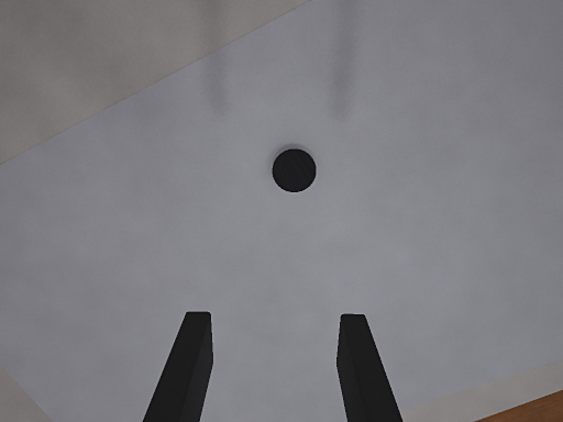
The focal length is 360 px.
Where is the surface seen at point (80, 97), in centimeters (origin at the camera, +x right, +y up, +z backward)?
(-8.4, 4.8, -15.1)

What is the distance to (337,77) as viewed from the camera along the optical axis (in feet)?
0.481

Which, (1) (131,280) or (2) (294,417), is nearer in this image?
(1) (131,280)

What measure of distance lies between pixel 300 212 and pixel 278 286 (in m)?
0.041

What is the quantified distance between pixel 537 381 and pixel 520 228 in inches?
3.86

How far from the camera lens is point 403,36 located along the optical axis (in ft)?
0.463

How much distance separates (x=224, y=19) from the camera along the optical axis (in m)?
0.140

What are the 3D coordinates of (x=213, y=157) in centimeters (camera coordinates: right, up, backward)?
(-3.0, 2.3, -15.9)

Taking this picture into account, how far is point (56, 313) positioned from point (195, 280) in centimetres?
7.7

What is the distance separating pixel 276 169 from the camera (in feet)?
0.519

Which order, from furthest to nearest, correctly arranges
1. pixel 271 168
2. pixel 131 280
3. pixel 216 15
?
pixel 131 280
pixel 271 168
pixel 216 15

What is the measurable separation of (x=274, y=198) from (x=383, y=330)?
9.3cm

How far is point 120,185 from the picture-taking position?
0.537ft

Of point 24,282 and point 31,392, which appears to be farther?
point 31,392

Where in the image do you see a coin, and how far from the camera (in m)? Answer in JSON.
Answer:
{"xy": [294, 170], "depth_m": 0.158}

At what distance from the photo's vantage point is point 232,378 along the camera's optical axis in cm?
20.3

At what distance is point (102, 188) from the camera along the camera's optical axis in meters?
0.164

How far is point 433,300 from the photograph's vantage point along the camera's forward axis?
0.183 metres
